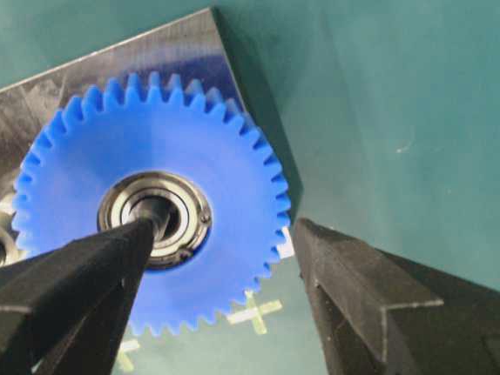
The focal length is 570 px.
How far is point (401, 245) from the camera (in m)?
0.250
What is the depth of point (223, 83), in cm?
20.3
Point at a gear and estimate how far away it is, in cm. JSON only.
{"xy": [118, 135], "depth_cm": 16.3}
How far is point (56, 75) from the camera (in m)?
0.205
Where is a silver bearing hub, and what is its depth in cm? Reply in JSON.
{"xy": [152, 195], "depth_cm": 17.4}
